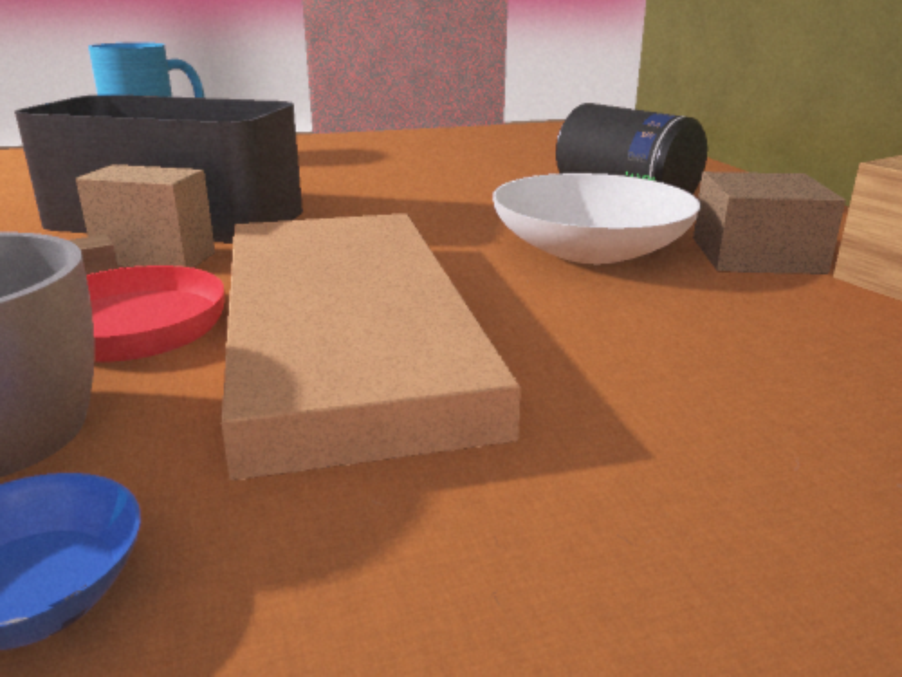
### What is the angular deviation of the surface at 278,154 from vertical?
0 deg

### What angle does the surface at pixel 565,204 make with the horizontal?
40 deg

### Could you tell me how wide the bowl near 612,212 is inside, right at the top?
13.5 cm

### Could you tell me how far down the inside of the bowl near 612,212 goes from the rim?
3.5 cm

